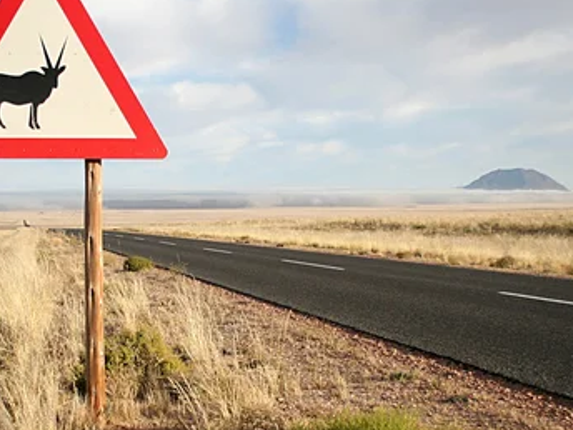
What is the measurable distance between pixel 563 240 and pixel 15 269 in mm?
23807

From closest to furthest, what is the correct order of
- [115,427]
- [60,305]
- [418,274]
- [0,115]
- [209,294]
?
[0,115], [115,427], [60,305], [209,294], [418,274]

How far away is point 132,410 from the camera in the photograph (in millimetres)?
5004

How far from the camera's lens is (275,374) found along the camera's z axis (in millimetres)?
5285

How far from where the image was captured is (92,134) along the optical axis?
13.4 ft

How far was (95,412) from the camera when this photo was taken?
441 cm

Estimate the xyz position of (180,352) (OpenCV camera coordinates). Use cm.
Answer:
(-107, 139, 710)

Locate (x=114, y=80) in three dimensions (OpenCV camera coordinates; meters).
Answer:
(-1.02, -0.79, 4.12)

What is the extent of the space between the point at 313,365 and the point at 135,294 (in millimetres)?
3941

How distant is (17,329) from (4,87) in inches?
176

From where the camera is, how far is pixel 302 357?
699cm

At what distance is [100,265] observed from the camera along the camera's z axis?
4.38m

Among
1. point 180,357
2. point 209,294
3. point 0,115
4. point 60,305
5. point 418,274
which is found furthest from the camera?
point 418,274

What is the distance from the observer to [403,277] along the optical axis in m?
14.8

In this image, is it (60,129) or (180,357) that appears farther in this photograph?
(180,357)

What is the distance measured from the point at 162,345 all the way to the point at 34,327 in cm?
195

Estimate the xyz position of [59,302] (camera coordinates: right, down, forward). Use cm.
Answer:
(-343, 132, 1056)

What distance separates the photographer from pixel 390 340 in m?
8.03

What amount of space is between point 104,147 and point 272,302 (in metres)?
7.57

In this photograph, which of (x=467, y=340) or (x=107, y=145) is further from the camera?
(x=467, y=340)

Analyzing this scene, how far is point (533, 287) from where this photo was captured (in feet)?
41.9

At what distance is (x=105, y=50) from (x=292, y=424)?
2464mm

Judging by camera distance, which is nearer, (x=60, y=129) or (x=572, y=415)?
(x=60, y=129)
